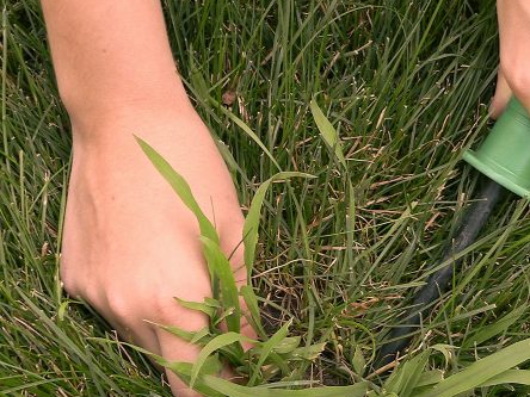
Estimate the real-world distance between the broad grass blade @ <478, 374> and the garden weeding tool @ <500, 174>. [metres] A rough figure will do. 0.11
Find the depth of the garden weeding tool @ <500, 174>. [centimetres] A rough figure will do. 70
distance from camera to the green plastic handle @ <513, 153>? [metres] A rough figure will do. 0.69
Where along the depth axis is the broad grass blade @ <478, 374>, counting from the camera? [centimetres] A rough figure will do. 65
